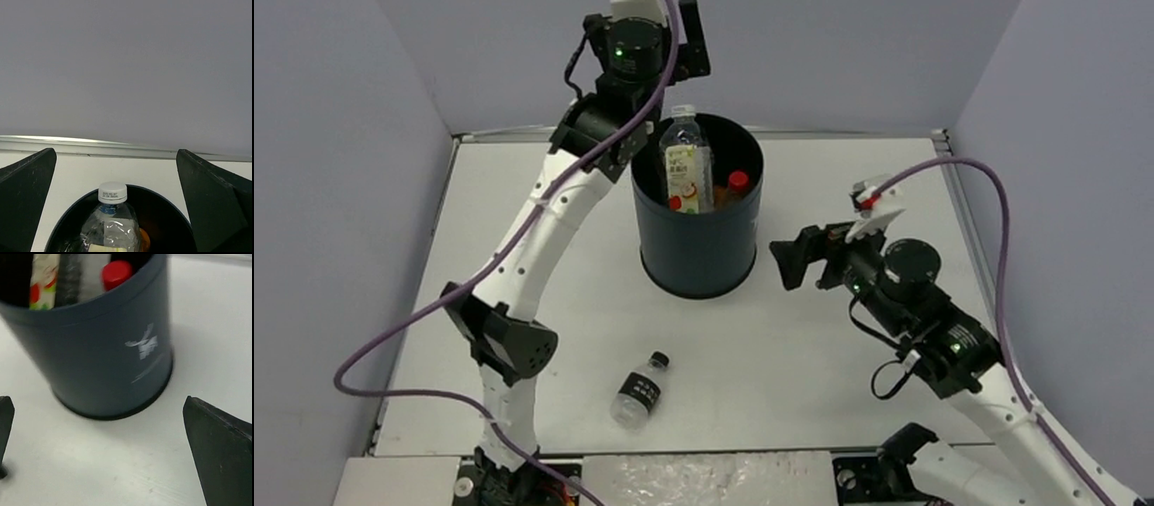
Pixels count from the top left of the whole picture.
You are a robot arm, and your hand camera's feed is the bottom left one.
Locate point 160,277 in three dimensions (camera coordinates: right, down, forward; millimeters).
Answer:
(35, -103, 287)

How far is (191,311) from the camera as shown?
545 millimetres

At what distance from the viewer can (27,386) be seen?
51.3 cm

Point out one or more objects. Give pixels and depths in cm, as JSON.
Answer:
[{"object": "fruit-label bottle", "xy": [44, 258], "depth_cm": 31.3}, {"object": "bin", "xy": [106, 348], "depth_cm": 30.2}]

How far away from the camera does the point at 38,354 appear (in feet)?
1.049

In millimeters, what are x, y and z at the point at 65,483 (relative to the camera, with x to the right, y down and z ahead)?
(-91, 153, 427)

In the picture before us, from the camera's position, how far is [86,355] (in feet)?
0.997

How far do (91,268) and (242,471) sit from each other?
0.312 meters

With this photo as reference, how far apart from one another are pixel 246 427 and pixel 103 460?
1.177ft

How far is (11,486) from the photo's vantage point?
433mm

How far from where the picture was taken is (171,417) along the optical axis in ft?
1.492

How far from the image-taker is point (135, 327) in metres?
0.300

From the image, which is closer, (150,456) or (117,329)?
(117,329)

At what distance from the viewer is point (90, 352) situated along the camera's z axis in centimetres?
30.0

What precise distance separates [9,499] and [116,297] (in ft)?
1.150

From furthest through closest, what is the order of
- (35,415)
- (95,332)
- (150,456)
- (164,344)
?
(35,415) > (150,456) > (164,344) > (95,332)

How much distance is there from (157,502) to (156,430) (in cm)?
10.1

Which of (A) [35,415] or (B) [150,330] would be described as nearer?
(B) [150,330]
